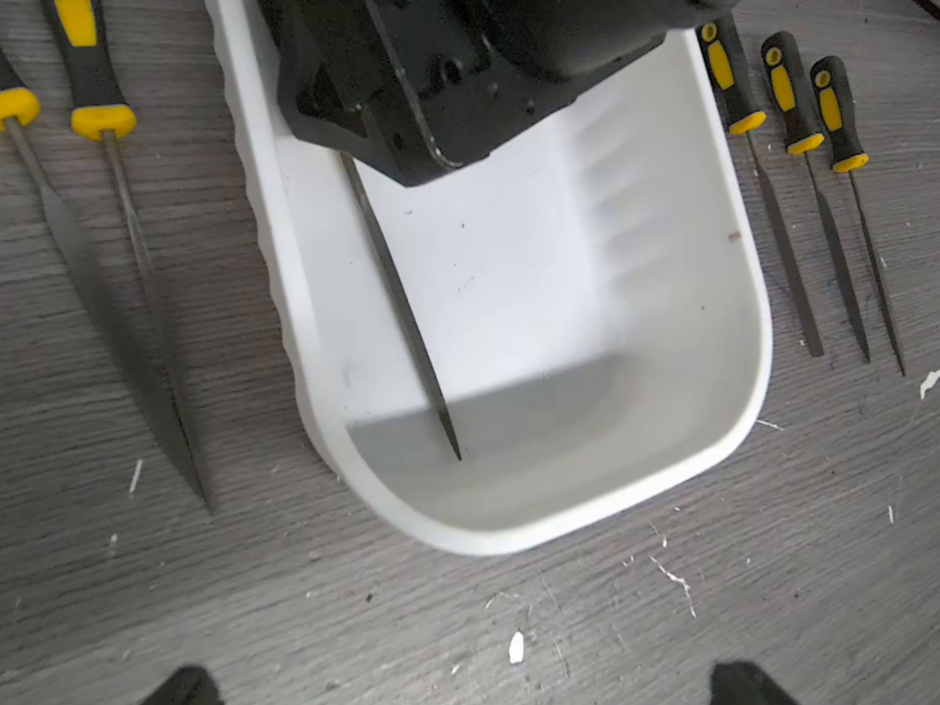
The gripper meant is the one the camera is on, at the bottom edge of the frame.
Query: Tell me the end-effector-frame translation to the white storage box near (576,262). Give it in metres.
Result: right by 0.052; up by 0.002; forward by 0.186
